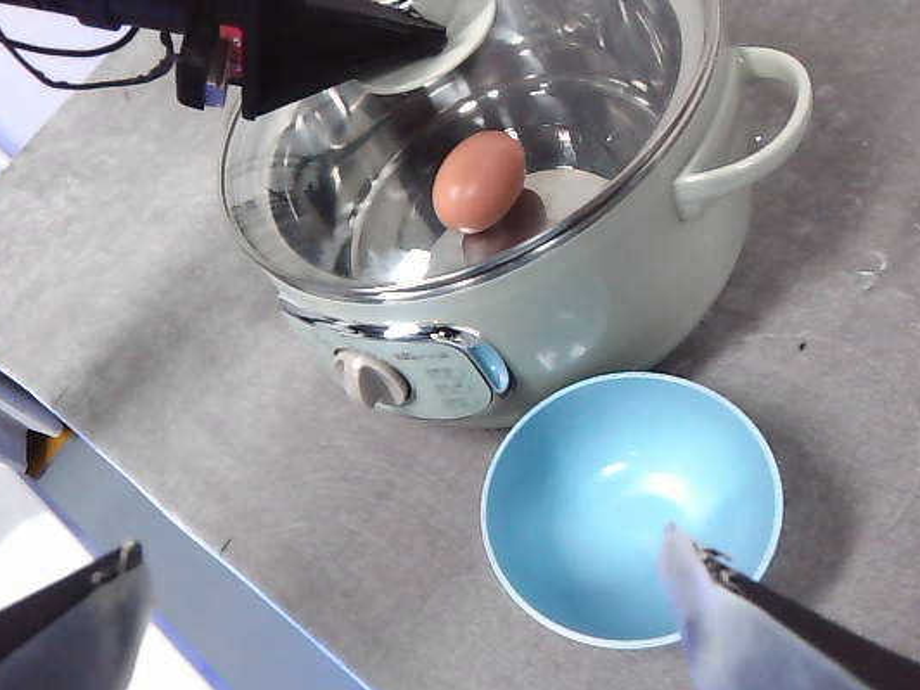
(1) Which is closer to the gripper's fingertips, the steamer or the brown egg?
Solution: steamer
(2) Hey, quick one: is the plate seen at (633, 504) or the lid farther from the gripper's fingertips?
Solution: lid
